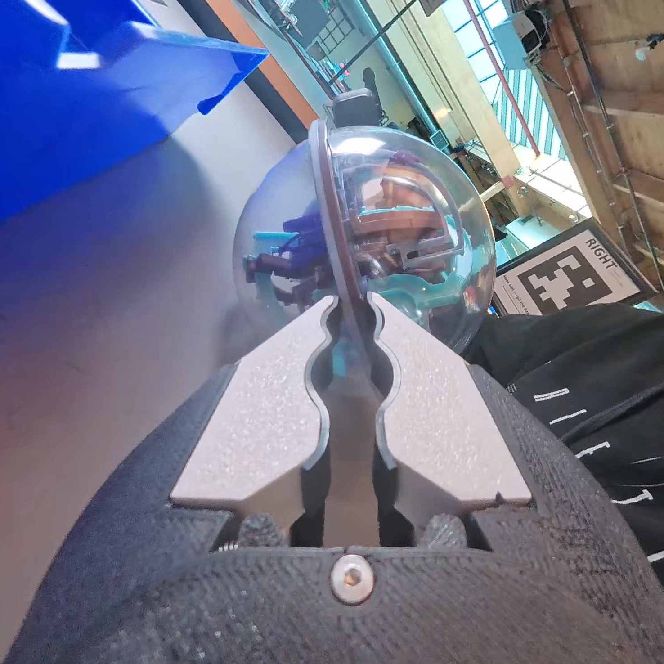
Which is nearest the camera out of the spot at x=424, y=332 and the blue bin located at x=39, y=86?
the blue bin located at x=39, y=86

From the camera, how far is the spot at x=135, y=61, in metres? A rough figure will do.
around 0.10 m

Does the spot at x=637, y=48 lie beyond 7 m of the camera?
no

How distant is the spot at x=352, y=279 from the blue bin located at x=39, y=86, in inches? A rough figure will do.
around 4 in

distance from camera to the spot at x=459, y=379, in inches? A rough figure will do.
around 4 in

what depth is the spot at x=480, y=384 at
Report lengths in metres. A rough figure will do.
around 0.09 m

